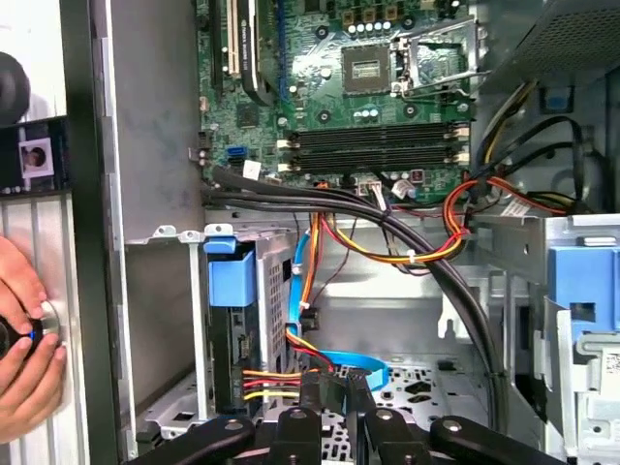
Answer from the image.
Need to know the nearer one: the disk at (581,292) or point (476,151).
A. point (476,151)
B. the disk at (581,292)
B.
If you stretched a string from the disk at (581,292) straight to point (578,189), how long would it be?
A. 5 cm
B. 8 cm
C. 12 cm
D. 18 cm
C.
Please verify whether the lens is less than 23 cm from point (248,122).
A. No
B. Yes
A.
What depth does the camera see point (196,441) at?
A. 20 cm
B. 5 cm
C. 2 cm
D. 10 cm
D.
Estimate the distance from the camera to point (578,189).
A. 26 cm
B. 12 cm
A.
Tell me the distance from the camera to point (32,441).
A. 12 cm
B. 44 cm
C. 23 cm
B.
Can you see whether point (200,277) or point (52,158) is farther from the camera?
A. point (52,158)
B. point (200,277)
A.
need distance point (32,441) to point (476,151)
A. 7 cm
B. 57 cm
C. 28 cm
D. 14 cm
B.
